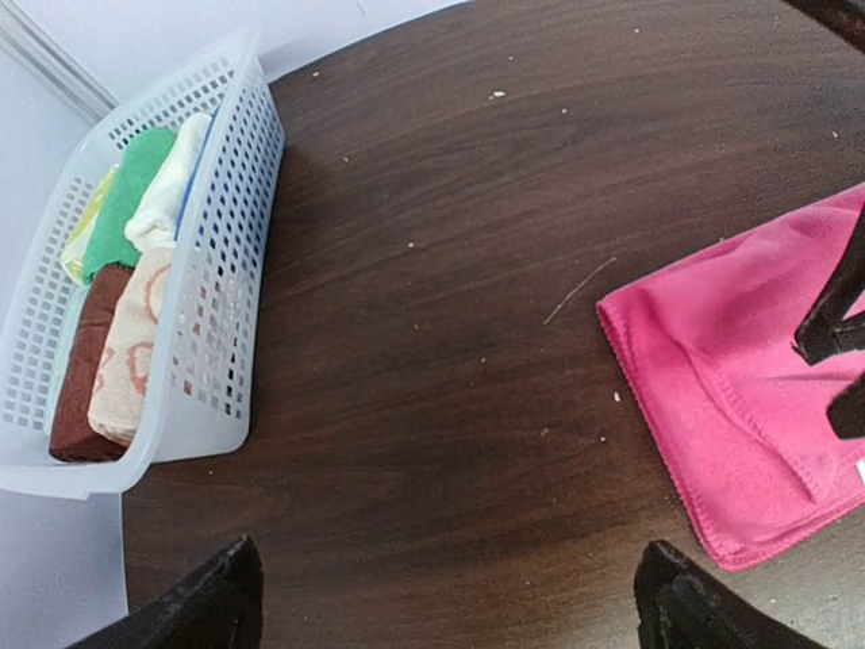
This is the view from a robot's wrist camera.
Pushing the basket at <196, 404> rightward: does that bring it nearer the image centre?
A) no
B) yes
B)
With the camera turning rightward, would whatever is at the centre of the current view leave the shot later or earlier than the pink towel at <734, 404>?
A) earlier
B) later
A)
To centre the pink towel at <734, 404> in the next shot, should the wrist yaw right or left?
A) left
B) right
B)
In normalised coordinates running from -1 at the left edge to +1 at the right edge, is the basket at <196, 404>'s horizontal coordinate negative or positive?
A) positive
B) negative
B)
